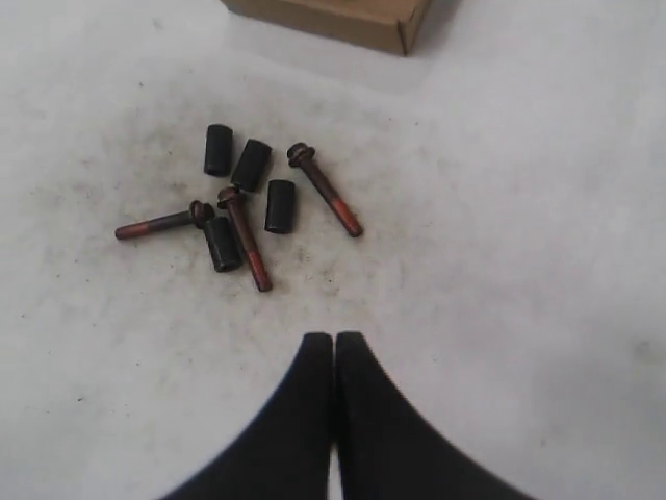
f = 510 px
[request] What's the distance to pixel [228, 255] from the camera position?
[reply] About 33.1 centimeters
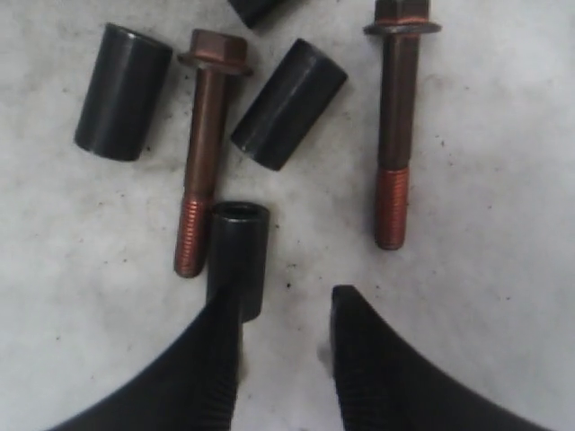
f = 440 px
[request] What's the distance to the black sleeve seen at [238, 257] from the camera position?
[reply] About 12.8 centimeters
